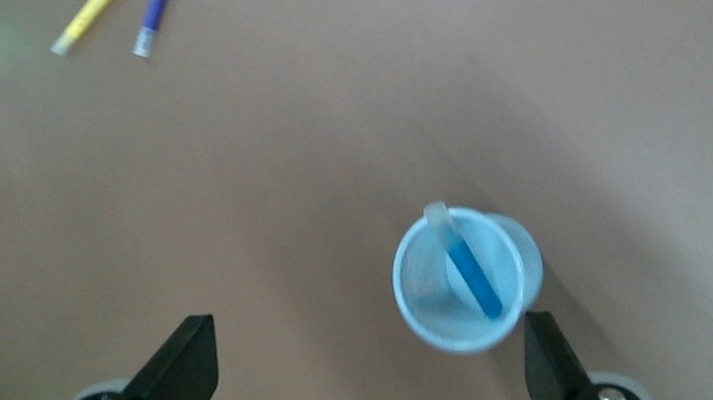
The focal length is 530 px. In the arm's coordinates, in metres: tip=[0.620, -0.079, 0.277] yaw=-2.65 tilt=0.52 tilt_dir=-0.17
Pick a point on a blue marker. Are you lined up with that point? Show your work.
Blue marker: pixel (472, 270)
Going straight down, the gripper lands at: (534, 265)
Error right in the image ≈ -0.032 m
Error up in the image ≈ -0.001 m
Image right, in the arm's axes = (cos(yaw), sin(yaw)) = (cos(-2.65), sin(-2.65)) = (-0.882, -0.472)
Image up, in the arm's axes = (-sin(yaw), cos(yaw)) = (0.472, -0.882)
Move = error right × image right + error up × image up = -0.032 × (-0.882, -0.472) + (-0.001) × (0.472, -0.882) = (0.028, 0.016) m
Target = tip + move = (0.620, -0.079) + (0.028, 0.016) = (0.648, -0.063) m
Length of the move = √(0.028² + 0.016²) = 0.032 m
Lined up (within 0.02 m)? 0.032 ≥ 0.02, so no
